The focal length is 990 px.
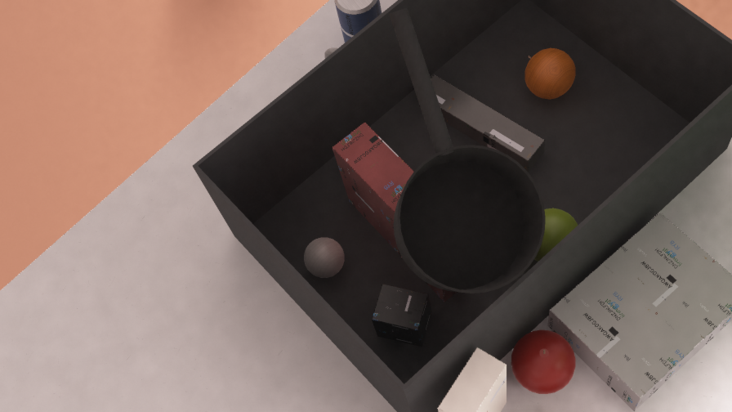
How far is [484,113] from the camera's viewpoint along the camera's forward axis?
1443mm

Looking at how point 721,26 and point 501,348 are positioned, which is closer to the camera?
point 501,348

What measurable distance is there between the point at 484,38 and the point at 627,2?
0.258 metres

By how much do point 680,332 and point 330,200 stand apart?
1.712 ft

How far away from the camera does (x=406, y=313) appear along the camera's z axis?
1.289m

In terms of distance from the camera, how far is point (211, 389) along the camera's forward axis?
4.442 ft

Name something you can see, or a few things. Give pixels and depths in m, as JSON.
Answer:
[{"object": "box", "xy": [645, 310], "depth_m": 1.258}, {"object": "ball", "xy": [323, 257], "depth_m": 1.356}]

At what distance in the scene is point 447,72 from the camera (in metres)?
1.526

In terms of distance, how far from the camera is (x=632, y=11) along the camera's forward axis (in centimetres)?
135.9

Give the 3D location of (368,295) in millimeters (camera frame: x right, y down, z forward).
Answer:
(4, 125, 1382)

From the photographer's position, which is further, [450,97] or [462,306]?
[450,97]

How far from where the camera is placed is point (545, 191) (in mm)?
1417

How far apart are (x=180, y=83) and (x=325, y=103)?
43.29 inches

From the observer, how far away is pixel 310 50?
1580mm

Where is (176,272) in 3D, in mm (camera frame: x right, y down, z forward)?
(-275, 97, 1438)

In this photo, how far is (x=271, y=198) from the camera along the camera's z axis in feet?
4.728

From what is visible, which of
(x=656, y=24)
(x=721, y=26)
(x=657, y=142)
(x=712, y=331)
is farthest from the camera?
(x=721, y=26)

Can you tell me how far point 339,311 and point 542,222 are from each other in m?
0.365
